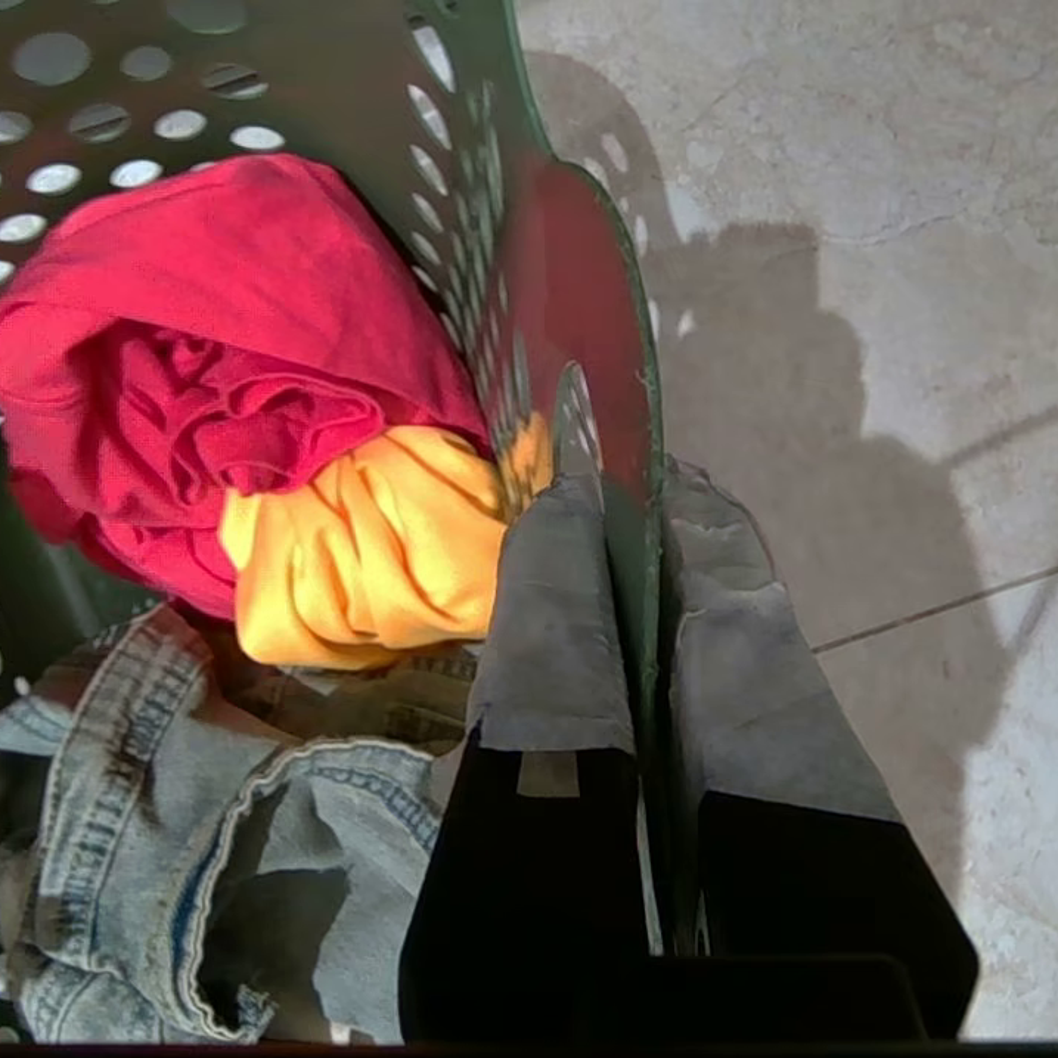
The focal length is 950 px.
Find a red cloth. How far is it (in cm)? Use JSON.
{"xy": [239, 388], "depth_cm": 27.4}
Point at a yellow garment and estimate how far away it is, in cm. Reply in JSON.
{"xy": [397, 533], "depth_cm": 28.2}
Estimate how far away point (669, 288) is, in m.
0.53
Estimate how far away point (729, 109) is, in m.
0.53
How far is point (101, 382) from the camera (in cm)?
26.8
